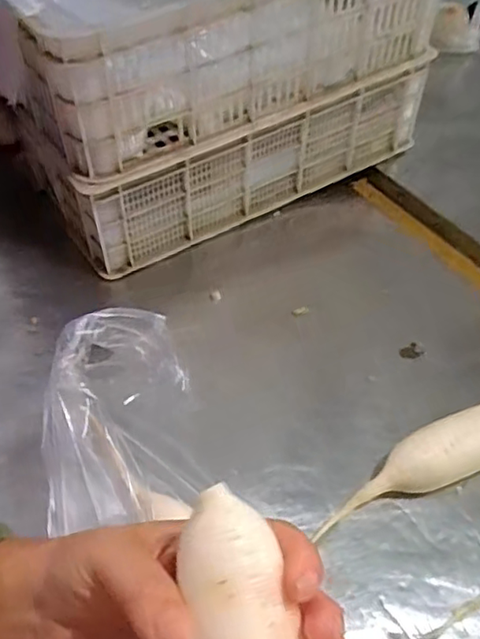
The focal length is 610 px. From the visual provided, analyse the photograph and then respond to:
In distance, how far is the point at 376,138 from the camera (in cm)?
102.7

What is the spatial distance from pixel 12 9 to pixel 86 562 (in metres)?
0.641

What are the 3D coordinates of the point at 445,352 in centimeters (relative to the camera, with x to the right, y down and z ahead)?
(26.7, 4.5, 81.5)

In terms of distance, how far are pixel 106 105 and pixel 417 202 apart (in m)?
0.508

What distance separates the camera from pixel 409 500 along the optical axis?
25.54 inches

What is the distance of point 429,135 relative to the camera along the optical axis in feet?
4.302

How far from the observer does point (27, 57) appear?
0.711m

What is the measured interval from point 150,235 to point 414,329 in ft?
1.274

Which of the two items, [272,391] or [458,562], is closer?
[458,562]

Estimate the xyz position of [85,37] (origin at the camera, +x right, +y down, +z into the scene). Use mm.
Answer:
(-160, -287, 639)

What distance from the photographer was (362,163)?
3.425 ft

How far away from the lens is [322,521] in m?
0.628

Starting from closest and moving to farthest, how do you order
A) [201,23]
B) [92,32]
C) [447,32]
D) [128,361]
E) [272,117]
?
1. [128,361]
2. [92,32]
3. [201,23]
4. [272,117]
5. [447,32]

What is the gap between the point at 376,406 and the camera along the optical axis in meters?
0.741

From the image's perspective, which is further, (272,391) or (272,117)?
(272,117)

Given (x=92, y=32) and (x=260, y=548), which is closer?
(x=260, y=548)

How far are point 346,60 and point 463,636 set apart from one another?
74.1 centimetres

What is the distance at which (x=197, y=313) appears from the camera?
0.828 metres

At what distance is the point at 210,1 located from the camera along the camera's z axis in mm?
695

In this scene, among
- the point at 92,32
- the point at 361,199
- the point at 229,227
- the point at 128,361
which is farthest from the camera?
the point at 361,199

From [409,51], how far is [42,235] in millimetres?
641

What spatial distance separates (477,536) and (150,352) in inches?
15.16

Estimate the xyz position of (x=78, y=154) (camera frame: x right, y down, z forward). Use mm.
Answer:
(-203, -205, 764)
